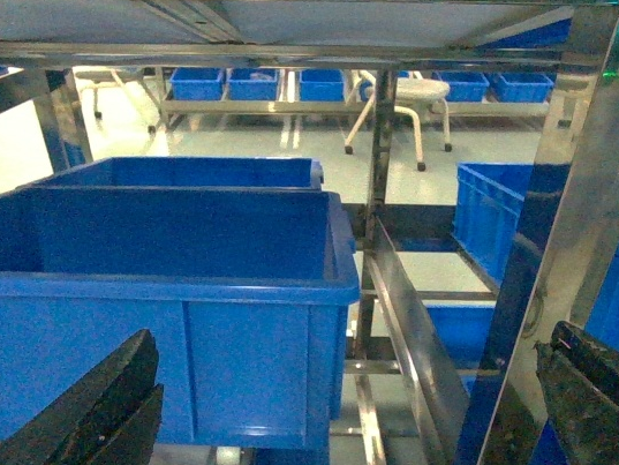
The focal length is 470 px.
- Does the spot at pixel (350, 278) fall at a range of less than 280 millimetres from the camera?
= No
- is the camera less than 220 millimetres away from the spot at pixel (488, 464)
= No
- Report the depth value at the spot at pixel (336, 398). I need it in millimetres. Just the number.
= 413
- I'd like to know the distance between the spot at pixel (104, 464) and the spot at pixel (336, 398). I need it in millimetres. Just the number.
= 354
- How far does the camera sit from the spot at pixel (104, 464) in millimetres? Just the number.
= 81
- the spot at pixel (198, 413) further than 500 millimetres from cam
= No
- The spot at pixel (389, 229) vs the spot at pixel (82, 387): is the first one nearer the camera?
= No
